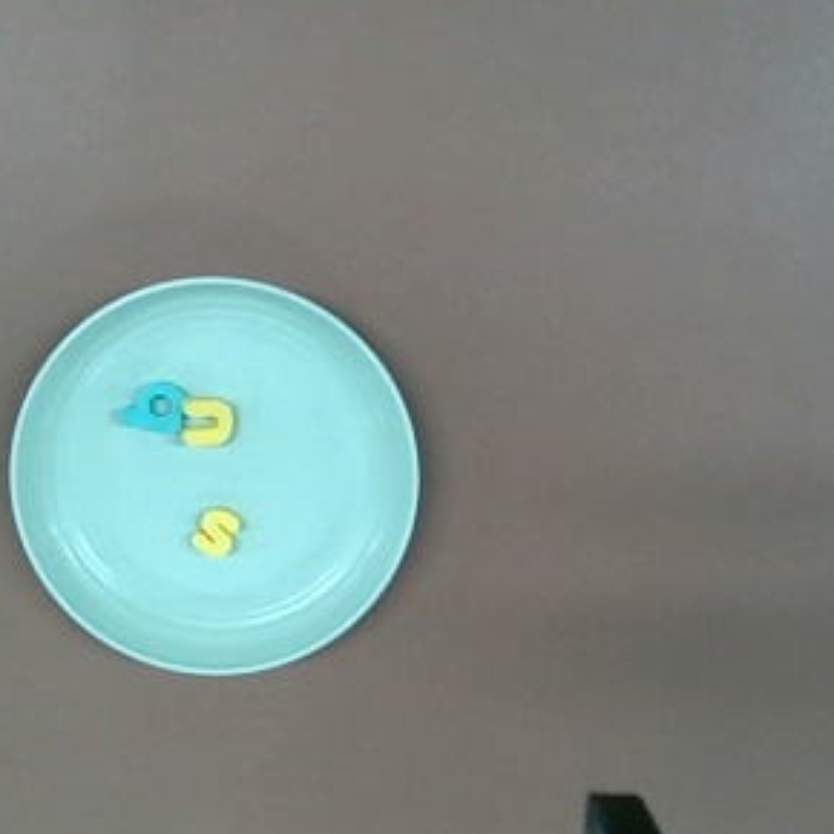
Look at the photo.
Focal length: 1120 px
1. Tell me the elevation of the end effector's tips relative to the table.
The tips are 40.3 centimetres up.
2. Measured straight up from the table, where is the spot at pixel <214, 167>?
It's 0.0 centimetres up.
